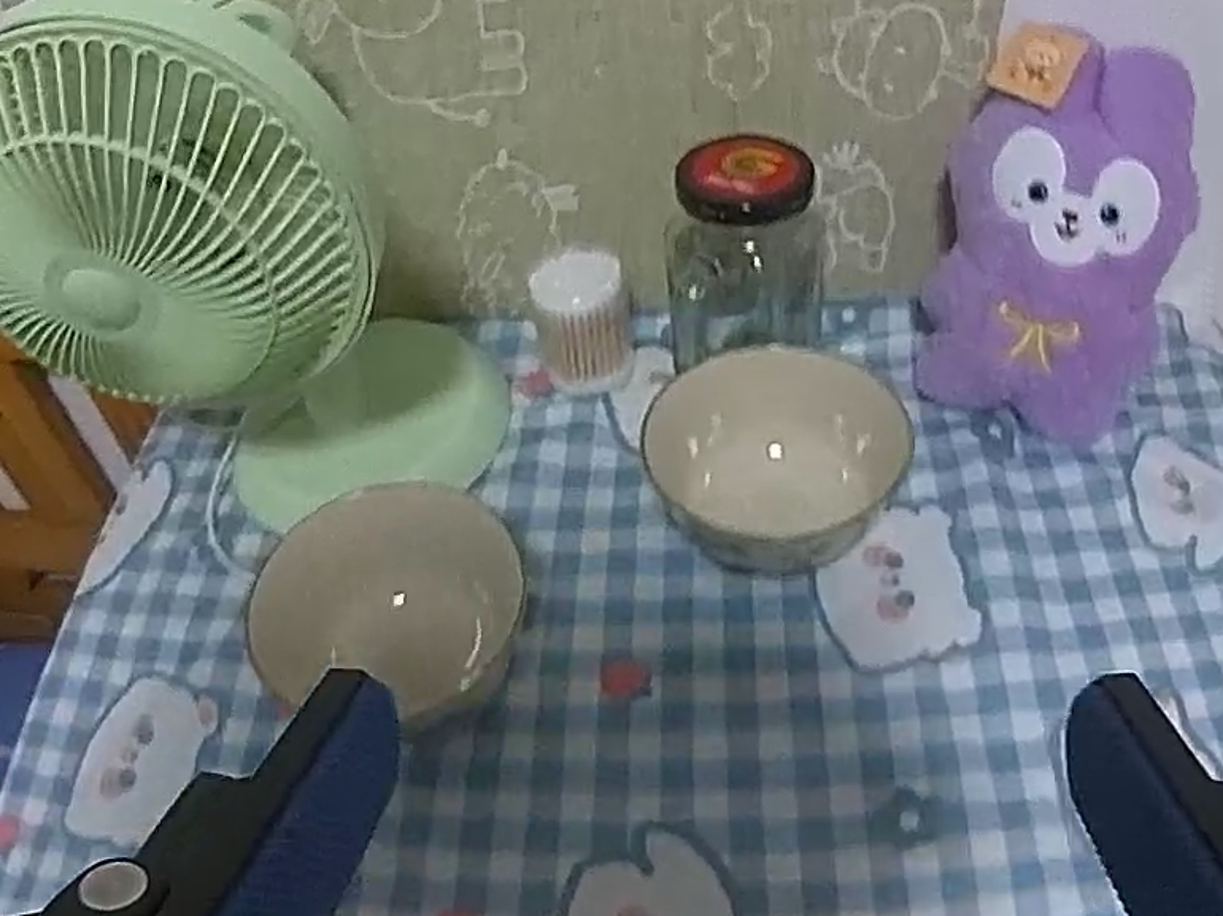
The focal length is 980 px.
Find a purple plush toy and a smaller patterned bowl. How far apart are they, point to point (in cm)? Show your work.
Purple plush toy: pixel (1076, 203), depth ≈ 47.3 cm
Smaller patterned bowl: pixel (777, 454), depth ≈ 49.6 cm
Offset across the image ≈ 20.0 cm
Depth offset = 49.6 - 47.3 = 2.3 cm
Straight-line distance = √(offset across the image² + depth offset²) = √(20.0² + 2.3²) = 20.1 cm
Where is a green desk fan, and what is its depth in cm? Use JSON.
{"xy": [142, 189], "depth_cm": 28.9}
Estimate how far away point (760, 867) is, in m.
0.376
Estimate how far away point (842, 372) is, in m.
0.488
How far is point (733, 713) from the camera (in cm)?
42.8
